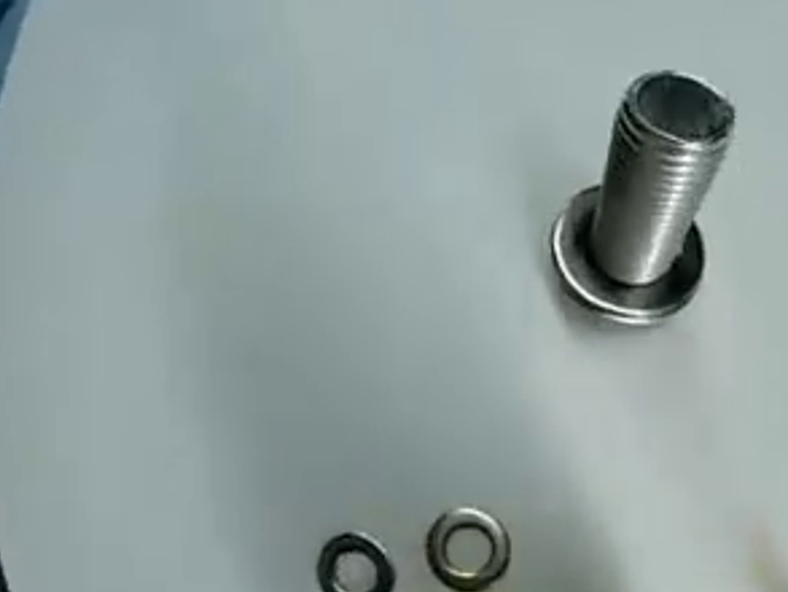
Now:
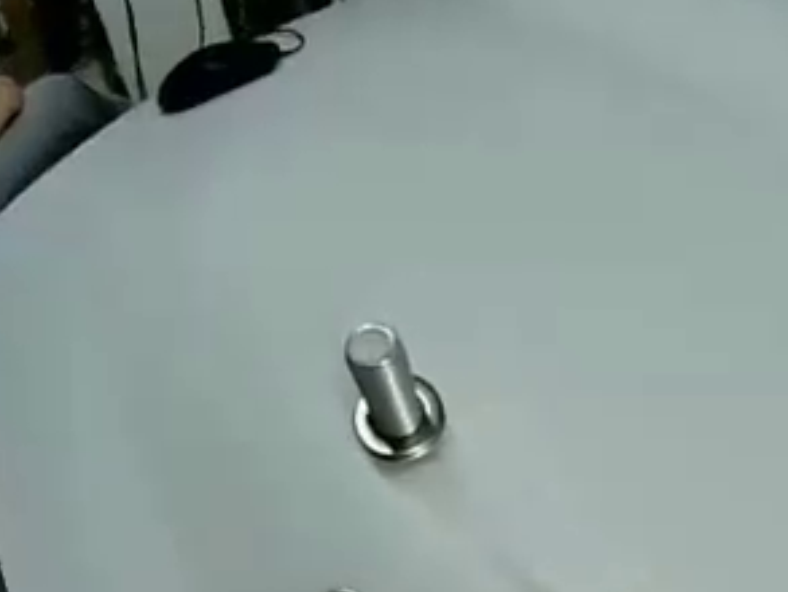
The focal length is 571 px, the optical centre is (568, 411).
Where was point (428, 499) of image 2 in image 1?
[641, 392]
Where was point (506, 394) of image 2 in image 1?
[773, 261]
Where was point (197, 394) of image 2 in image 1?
[286, 162]
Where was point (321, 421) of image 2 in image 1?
[481, 231]
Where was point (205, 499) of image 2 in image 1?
[268, 321]
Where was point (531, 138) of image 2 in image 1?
out of view
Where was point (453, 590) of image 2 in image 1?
[652, 546]
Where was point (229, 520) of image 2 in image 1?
[301, 362]
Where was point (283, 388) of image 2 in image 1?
[426, 172]
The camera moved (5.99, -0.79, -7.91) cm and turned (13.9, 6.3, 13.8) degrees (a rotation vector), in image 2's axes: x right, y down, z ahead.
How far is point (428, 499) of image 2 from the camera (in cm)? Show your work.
In image 1: (641, 392)
Lens distortion: small
With the camera's turn undone = (641, 392) rotated by (-13.9, -6.3, -13.8) degrees = (589, 521)
Parallax in x = 589 - 428 = 161 px
Pixels from centre = 589 - 568 = 21 px
Depth = (focal length × move right - pixels from centre × move ahead) / parallax = (571 × 5.99 - 21 × (-7.91)) / 161 = (3420.29 - (-166.11)) / 161 = 3586.4 / 161 = 22.3 cm
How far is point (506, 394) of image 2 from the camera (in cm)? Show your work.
In image 1: (773, 261)
Lens distortion: too large to triangulate
Estimated depth ≈ 24.3 cm
